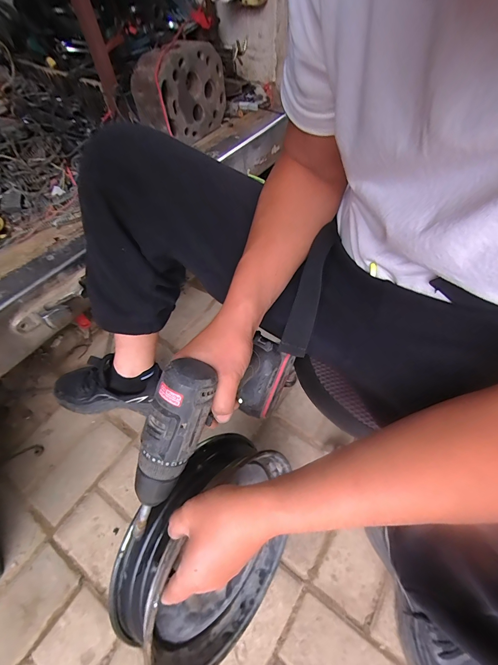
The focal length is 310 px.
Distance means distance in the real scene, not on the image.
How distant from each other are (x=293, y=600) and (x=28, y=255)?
686 millimetres

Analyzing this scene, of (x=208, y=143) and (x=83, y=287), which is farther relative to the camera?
(x=208, y=143)

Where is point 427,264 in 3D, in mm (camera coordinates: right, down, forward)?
(135, -52, 232)

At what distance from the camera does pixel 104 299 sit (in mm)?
500

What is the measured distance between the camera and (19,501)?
0.568 meters

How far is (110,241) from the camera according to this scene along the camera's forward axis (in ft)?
1.369

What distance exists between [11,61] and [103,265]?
72.4 cm

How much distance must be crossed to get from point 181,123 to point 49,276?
431 mm

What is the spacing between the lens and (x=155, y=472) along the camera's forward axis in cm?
27.8

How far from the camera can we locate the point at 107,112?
67.5cm

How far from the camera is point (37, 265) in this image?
0.483 m

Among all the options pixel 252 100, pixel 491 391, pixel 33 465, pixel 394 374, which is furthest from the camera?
pixel 252 100

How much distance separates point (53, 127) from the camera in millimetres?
612

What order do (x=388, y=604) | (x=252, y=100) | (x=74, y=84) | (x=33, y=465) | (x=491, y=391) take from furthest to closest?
(x=252, y=100) → (x=74, y=84) → (x=33, y=465) → (x=388, y=604) → (x=491, y=391)

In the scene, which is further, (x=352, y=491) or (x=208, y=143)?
(x=208, y=143)

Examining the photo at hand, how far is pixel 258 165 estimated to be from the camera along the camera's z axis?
30.97 inches

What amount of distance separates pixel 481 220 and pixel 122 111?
0.729 metres

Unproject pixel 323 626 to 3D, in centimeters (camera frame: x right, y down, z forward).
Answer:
(11.1, 43.8, 45.7)

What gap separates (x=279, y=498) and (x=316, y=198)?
0.312 m

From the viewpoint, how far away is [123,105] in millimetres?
636

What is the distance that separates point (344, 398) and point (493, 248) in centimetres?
29.1

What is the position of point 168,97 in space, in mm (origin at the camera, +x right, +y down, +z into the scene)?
(-157, -458, 599)

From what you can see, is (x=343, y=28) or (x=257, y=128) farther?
(x=257, y=128)
